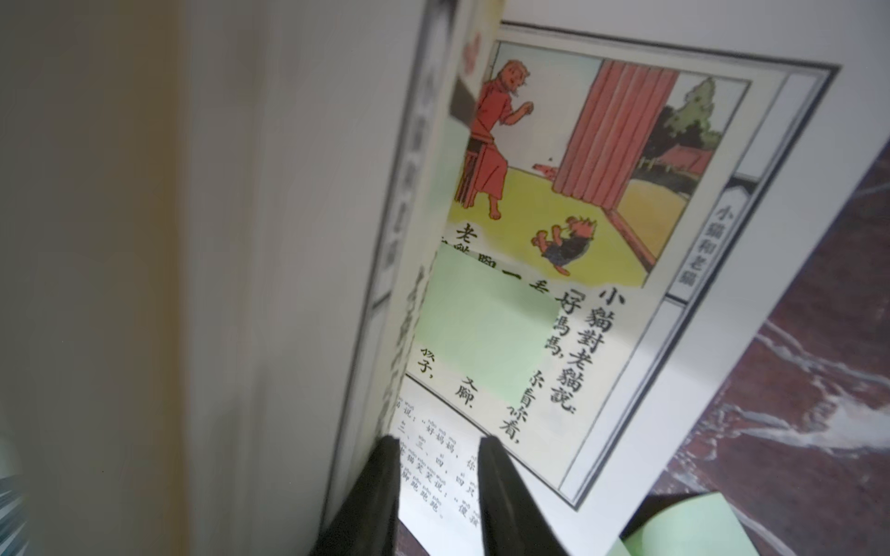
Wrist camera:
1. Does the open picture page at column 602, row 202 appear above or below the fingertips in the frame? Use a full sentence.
The open picture page at column 602, row 202 appears above the fingertips in the frame.
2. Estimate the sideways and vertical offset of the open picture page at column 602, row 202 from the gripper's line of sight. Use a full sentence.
Centering the claw on the open picture page at column 602, row 202 means moving it 2.4 inches to the right and 2.3 inches up.
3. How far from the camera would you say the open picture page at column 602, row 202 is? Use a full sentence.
The depth of the open picture page at column 602, row 202 is 4.6 inches.
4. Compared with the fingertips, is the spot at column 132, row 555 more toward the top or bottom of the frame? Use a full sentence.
The spot at column 132, row 555 is nearer the bottom of the frame than the fingertips.
